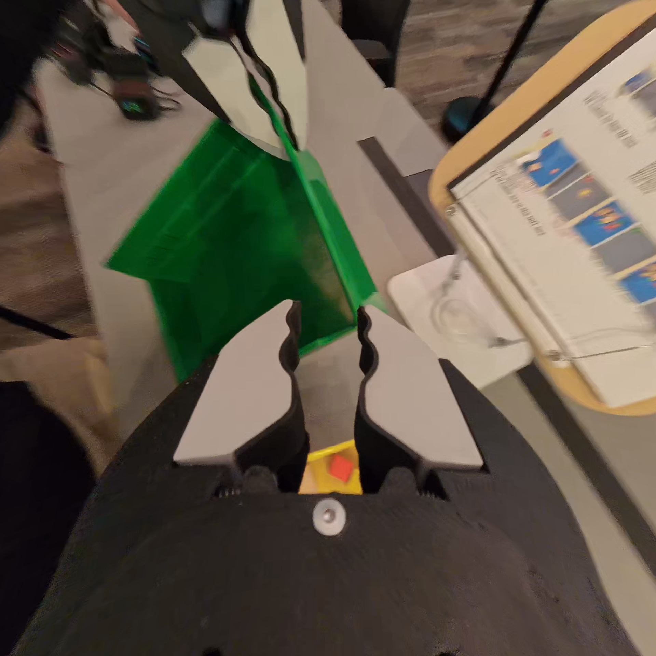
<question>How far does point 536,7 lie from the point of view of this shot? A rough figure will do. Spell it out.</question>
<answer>one hundred eighteen centimetres</answer>
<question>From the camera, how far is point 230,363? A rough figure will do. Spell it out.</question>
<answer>nine centimetres</answer>
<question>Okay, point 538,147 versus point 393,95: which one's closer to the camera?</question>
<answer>point 538,147</answer>
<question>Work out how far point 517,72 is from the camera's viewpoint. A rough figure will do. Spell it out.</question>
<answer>one hundred ninety-three centimetres</answer>
